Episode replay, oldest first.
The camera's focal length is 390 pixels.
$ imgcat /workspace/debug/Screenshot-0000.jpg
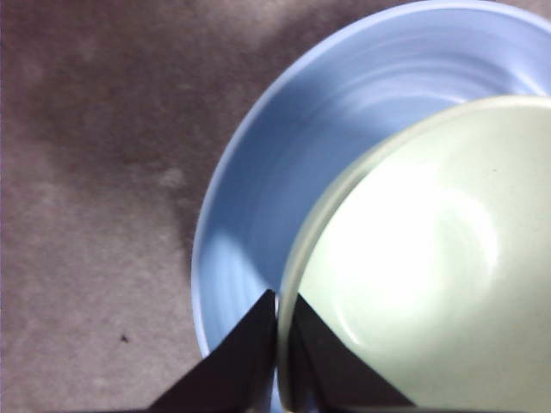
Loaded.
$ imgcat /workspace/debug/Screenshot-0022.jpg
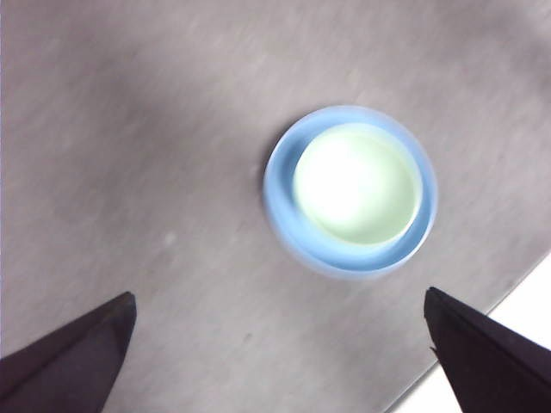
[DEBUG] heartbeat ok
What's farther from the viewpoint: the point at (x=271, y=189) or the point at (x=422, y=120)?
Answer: The point at (x=422, y=120)
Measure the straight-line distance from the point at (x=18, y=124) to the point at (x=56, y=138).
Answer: Roughly 4.4 centimetres
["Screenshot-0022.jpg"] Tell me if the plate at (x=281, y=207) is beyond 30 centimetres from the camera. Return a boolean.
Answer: True
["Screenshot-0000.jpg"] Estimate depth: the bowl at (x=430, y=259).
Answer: Roughly 17.7 centimetres
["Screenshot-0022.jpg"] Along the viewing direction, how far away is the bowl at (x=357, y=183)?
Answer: Roughly 46.8 centimetres
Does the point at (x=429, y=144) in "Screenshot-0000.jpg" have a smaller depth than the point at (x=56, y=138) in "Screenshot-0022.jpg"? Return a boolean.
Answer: True
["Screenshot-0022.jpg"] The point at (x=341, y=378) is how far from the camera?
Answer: Roughly 42.5 centimetres
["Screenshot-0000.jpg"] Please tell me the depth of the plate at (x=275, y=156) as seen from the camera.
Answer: Roughly 15.3 centimetres
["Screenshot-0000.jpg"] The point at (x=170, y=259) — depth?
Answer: Roughly 16.1 centimetres
